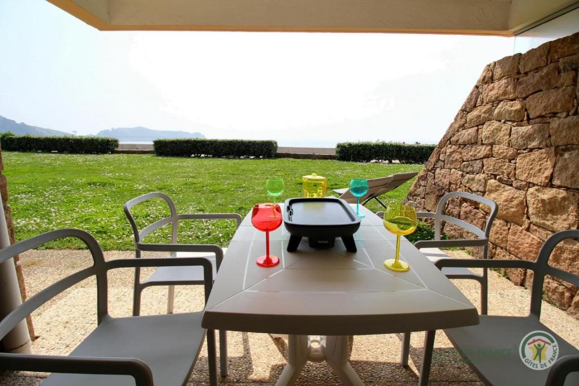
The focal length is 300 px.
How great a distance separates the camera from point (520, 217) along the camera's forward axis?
258cm

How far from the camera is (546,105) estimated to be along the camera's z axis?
2.40m

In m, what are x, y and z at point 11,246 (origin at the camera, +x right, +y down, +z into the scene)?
(-0.95, 0.18, 1.01)

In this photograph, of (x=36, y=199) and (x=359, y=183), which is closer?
(x=359, y=183)

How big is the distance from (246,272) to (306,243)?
0.34 meters

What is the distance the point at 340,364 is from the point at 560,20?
3.14 m

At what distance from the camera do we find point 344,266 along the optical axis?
1.03 metres

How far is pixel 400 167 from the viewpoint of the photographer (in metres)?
8.82

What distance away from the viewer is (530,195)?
250 cm

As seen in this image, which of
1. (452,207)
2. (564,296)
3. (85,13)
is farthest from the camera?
(452,207)

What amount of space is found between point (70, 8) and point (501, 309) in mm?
4134

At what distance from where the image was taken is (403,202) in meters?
4.50

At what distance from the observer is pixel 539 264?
4.20 feet

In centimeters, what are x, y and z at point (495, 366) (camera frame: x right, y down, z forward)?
(72, 60, 104)

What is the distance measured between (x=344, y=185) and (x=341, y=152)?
14.9 ft

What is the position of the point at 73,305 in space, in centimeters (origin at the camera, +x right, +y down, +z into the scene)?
(-158, 83, 218)

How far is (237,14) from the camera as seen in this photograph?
288 centimetres

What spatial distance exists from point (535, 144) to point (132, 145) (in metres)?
15.6

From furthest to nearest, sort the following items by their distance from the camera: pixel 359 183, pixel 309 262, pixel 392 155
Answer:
pixel 392 155 > pixel 359 183 > pixel 309 262

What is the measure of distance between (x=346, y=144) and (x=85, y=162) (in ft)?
27.9

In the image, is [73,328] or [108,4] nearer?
[73,328]

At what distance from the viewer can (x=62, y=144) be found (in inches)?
471

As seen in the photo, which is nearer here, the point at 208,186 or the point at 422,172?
the point at 422,172
